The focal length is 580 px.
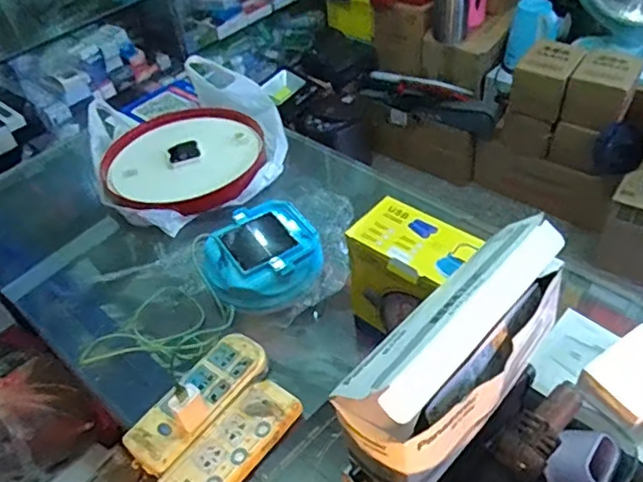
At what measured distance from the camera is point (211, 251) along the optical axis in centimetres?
87.5

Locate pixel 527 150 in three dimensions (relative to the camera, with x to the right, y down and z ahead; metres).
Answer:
(0.734, -0.321, 2.039)

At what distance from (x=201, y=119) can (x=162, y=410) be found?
621 millimetres

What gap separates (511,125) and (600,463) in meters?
1.682

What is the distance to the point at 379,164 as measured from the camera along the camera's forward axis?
2521mm

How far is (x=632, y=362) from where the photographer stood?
1.871 feet

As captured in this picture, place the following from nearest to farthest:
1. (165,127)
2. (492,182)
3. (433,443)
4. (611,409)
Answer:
(433,443), (611,409), (165,127), (492,182)

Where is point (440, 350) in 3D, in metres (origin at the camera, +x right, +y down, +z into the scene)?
(0.082, 0.075, 0.398)

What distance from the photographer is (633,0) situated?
5.790ft

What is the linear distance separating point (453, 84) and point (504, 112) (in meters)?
0.289

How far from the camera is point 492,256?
1.520ft

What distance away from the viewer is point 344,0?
2435mm

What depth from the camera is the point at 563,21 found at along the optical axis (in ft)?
7.020

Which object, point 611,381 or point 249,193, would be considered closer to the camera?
point 611,381

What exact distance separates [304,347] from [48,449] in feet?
1.704

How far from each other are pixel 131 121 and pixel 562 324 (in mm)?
1036

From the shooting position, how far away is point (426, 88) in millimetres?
2205

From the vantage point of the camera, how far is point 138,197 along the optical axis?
107.3 centimetres

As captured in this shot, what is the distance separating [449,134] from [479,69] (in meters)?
0.269

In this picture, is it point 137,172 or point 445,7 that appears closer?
point 137,172

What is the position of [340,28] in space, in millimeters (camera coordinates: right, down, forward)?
(82, -917, 2499)

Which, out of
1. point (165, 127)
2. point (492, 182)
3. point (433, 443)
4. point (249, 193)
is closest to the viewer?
point (433, 443)

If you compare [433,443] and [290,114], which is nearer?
[433,443]
